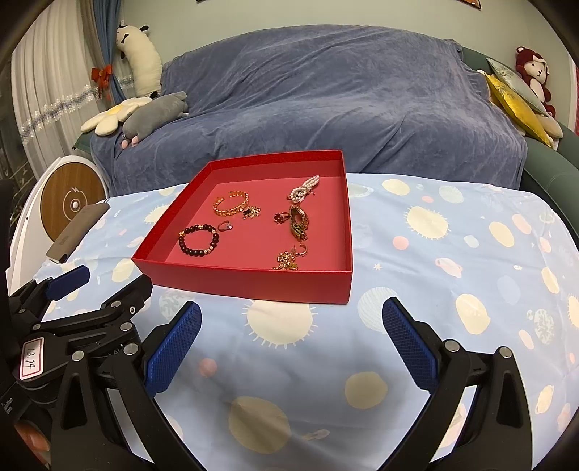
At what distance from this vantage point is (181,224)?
1.014ft

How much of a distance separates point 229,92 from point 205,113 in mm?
178

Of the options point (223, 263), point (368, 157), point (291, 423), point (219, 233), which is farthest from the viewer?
point (368, 157)

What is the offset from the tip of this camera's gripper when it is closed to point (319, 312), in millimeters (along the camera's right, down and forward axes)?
(27, 35, 70)

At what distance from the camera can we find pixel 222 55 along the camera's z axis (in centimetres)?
103.2

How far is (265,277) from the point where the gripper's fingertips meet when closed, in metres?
0.058

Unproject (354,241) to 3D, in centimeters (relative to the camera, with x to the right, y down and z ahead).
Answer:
(7.6, 0.7, 25.6)

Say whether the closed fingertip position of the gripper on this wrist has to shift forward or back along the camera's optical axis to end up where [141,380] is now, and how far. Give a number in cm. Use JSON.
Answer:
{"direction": "back", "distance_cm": 8.3}

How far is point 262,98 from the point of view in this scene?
38.20 inches

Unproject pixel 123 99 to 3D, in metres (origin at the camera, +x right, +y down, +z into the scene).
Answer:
(-1.292, -1.058, 1.124)

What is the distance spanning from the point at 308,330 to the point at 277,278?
0.184ft

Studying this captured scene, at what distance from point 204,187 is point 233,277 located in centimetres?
23.7

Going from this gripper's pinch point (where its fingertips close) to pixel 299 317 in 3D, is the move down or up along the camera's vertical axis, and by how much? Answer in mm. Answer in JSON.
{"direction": "down", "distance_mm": 39}

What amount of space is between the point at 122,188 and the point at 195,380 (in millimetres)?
1205

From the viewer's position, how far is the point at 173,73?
111.2cm

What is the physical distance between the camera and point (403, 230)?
10.18 inches

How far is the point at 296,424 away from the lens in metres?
0.125

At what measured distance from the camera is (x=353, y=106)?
738mm

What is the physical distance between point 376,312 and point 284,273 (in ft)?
0.314

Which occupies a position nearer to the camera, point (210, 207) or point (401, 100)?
point (210, 207)

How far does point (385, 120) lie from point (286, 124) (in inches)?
14.11

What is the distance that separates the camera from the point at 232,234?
29.5 centimetres

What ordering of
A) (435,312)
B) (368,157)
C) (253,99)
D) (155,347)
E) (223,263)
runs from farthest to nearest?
(253,99) → (368,157) → (223,263) → (435,312) → (155,347)

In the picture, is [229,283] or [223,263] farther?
[223,263]

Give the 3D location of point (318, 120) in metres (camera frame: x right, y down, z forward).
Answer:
(0.101, -0.404, 0.707)

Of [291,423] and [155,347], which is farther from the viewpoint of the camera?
[291,423]

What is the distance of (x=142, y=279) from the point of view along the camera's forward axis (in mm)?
133
